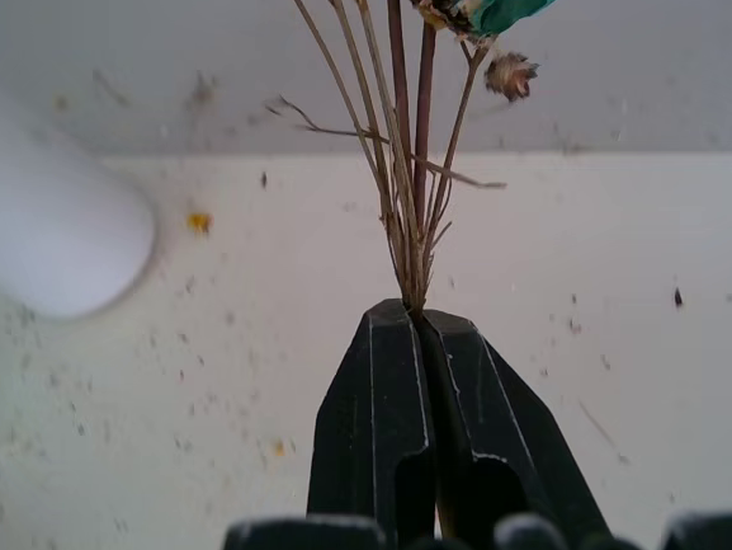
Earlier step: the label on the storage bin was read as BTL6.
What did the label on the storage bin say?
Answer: It said BTL6.
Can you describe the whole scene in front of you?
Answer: My black gripper jaws are closed around a bunch of thin, dry stems above a pale surface. A dried brown flower head and something green are near the top, and a white rounded object is at the left. Small dark specks and a few orange bits are scattered over the surface.
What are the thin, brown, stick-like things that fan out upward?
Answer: They are dried plant stems.
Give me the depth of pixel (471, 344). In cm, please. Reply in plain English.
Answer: The distance between the lens and pixel (471, 344) is 7.7 centimetres.
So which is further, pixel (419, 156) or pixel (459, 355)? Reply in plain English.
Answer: Between pixel (459, 355) and pixel (419, 156), the one that lies farther from the camera is pixel (419, 156).
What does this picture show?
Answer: It shows a black gripper holding a bundle of dried plant stems over a pale surface littered with small bits of debris.
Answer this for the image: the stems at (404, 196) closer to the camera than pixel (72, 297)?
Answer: Yes
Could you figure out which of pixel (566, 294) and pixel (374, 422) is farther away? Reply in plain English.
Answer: Seen from the camera, of pixel (566, 294) and pixel (374, 422) the further one is pixel (566, 294).
